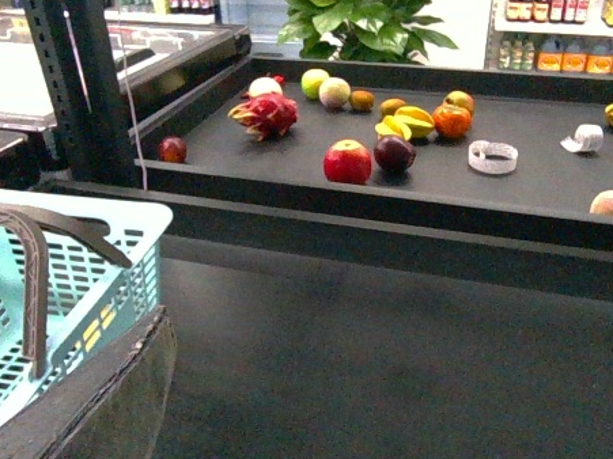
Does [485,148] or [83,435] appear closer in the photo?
[83,435]

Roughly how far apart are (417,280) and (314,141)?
51.8 cm

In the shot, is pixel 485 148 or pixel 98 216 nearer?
pixel 98 216

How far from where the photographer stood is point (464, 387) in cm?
63.4

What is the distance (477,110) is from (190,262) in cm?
85.1

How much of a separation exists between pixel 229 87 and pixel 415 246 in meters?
0.870

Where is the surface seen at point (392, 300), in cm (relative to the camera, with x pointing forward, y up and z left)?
(76.6, -10.0, -12.1)

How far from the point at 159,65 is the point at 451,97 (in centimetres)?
71.8

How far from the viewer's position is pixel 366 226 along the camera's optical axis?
0.800 metres

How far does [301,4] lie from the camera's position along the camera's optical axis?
7.140ft

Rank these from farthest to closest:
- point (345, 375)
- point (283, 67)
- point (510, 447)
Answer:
point (283, 67), point (345, 375), point (510, 447)

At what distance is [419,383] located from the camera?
643mm

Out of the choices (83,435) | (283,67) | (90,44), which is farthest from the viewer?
(283,67)

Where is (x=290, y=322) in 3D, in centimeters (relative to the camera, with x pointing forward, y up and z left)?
(74.0, -12.5, 2.1)

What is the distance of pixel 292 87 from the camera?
1.519 m

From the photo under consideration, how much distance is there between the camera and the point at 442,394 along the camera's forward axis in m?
0.629

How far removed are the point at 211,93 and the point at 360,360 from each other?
3.040 ft

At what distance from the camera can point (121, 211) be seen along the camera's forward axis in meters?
0.636

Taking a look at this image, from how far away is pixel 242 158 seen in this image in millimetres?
1165

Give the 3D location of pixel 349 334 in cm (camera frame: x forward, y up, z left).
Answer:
(71.4, -13.7, -5.8)

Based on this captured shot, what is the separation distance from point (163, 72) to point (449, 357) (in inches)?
39.09

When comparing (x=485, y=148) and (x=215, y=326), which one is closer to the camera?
(x=215, y=326)

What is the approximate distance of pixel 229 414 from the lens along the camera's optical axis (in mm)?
624
